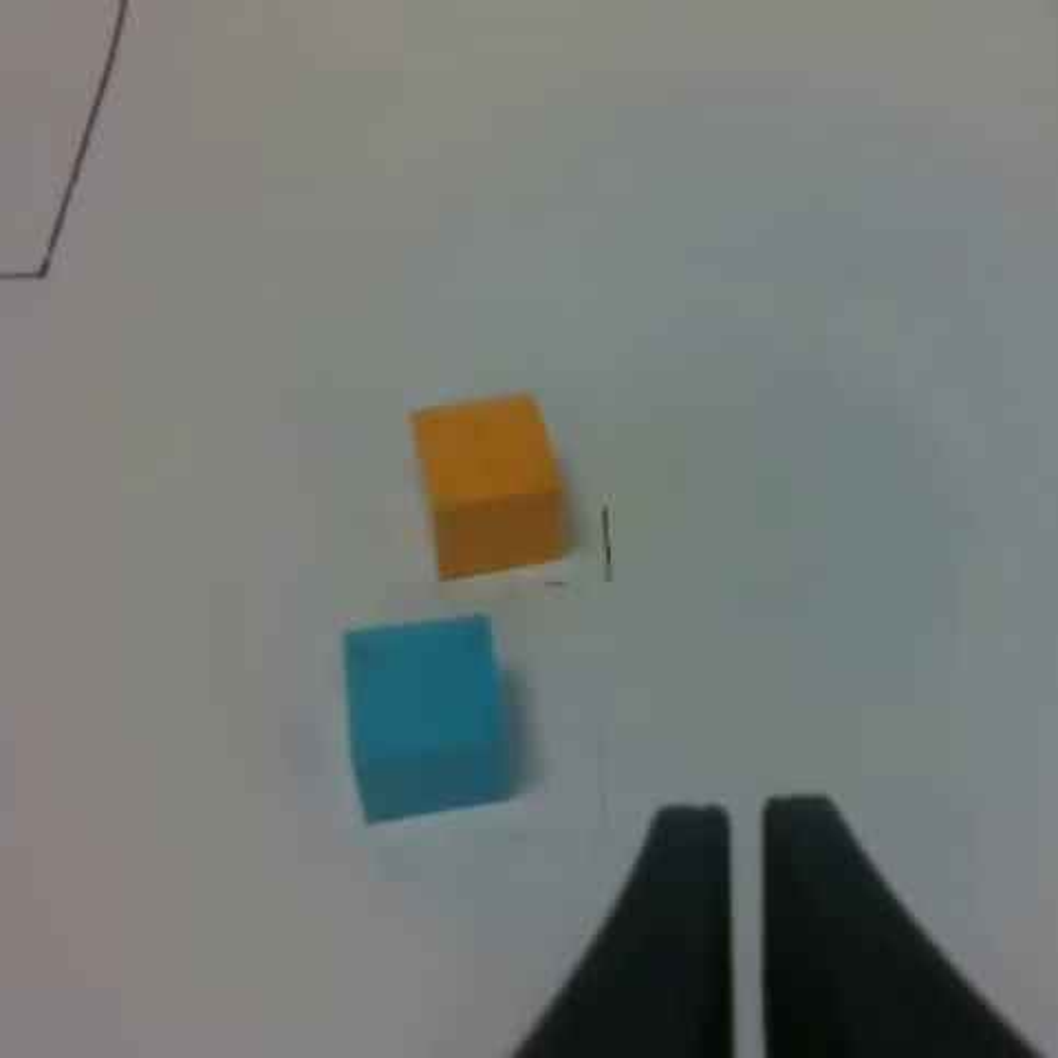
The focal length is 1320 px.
Input: please estimate depth for the matte orange cube
Give it in cm. Return JSON.
Output: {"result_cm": 40.6}
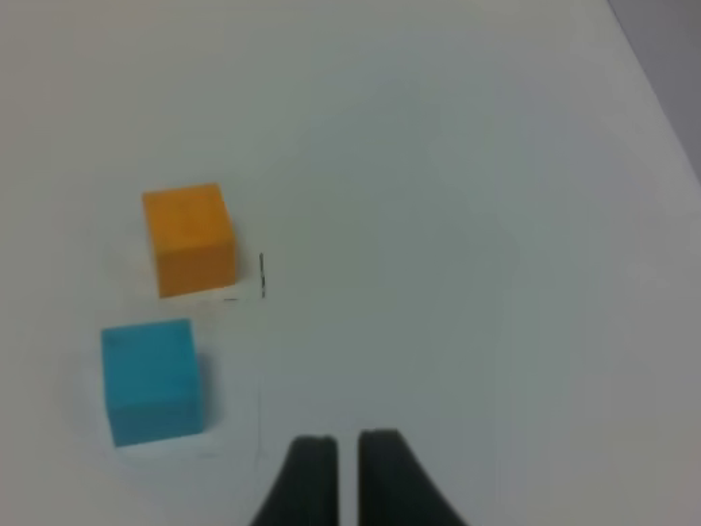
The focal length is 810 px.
Input: please estimate depth for the blue cube located at 156,381
Give it in cm. Return JSON.
Output: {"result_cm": 35.8}
